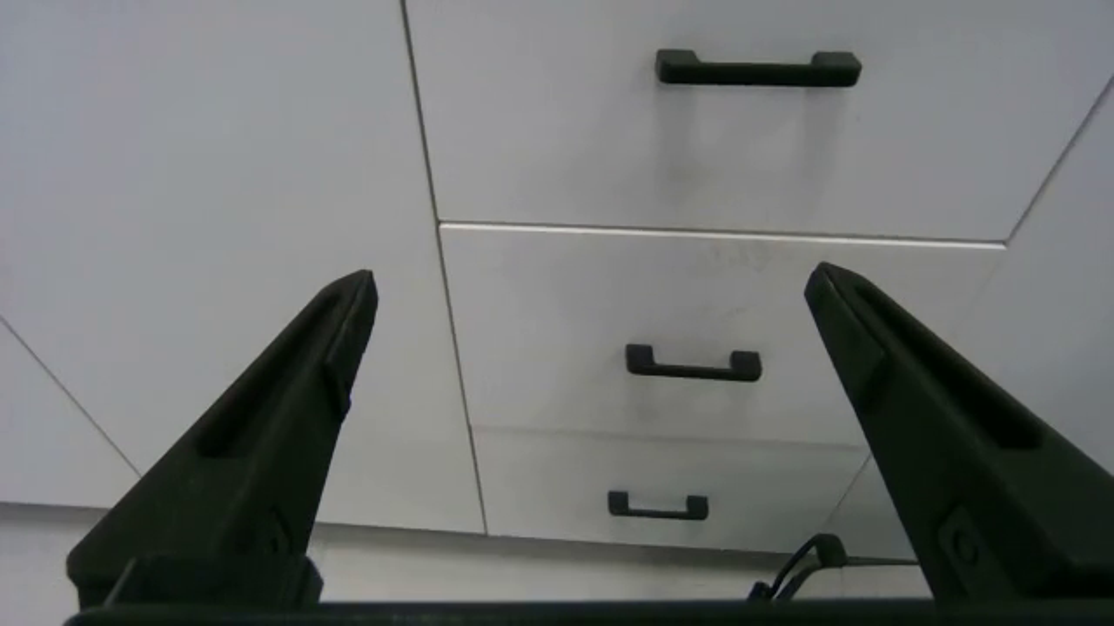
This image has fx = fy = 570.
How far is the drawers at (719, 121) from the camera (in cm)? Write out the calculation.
True size ≈ 36.7 cm
Edge pixels: (427, 121), (1081, 121)
Size in the image = 1081 − 427 = 654 px
Distance = focal length × true size / size in the image = 570 × 36.7 / 654 = 32.0 cm
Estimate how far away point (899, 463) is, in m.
0.098
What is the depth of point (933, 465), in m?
0.088
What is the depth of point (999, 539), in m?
0.075
